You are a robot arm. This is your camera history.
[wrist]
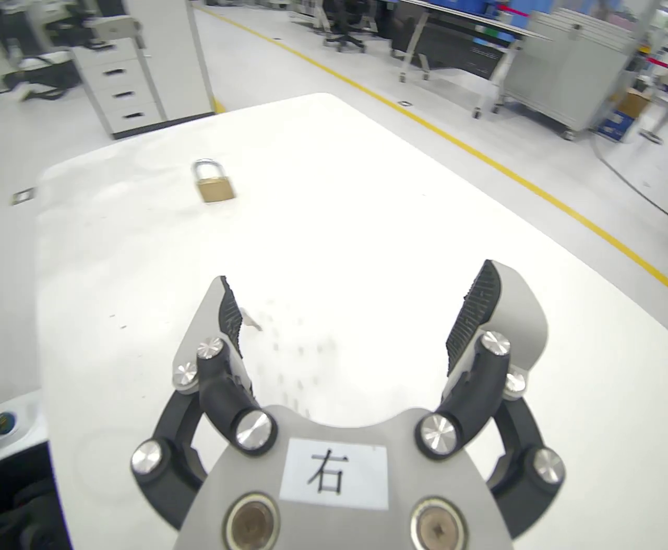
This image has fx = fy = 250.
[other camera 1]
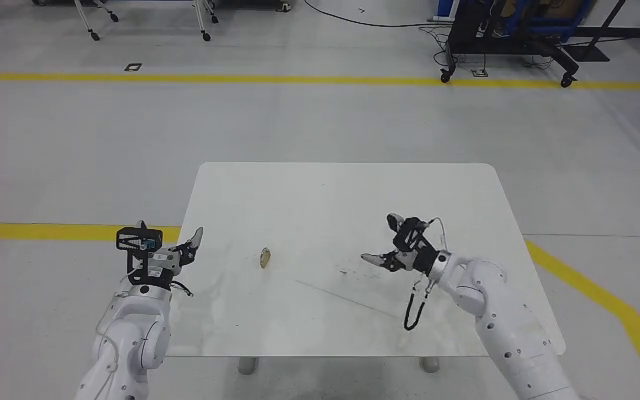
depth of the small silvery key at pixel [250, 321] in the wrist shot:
25.2 cm.
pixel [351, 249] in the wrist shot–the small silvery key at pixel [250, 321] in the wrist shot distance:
14.3 cm.
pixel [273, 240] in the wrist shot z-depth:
31.7 cm.
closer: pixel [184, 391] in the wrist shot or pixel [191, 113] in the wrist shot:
Pixel [184, 391] in the wrist shot.
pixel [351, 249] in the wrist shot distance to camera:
31.2 cm.
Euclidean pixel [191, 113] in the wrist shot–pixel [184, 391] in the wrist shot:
215.4 cm.
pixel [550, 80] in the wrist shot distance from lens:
214.4 cm.
